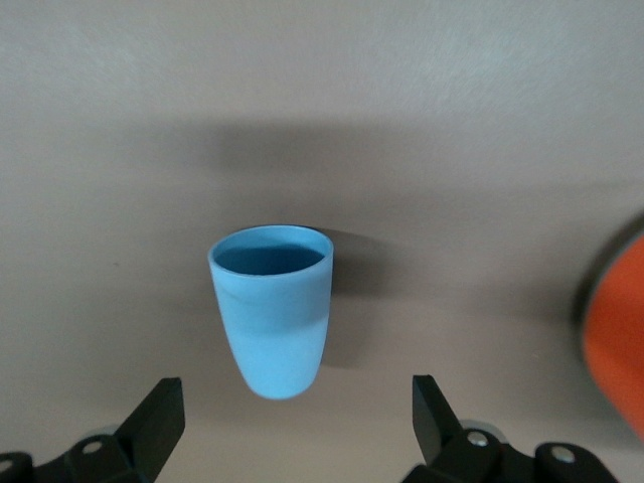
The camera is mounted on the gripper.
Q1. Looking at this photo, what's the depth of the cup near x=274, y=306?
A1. 22.8 cm

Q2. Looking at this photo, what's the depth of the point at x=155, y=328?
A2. 33.8 cm

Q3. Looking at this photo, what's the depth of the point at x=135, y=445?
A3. 11.3 cm

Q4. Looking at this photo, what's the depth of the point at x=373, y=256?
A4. 28.3 cm

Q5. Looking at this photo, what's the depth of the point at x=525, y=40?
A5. 22.2 cm

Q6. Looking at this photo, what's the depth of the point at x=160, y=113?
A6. 27.1 cm

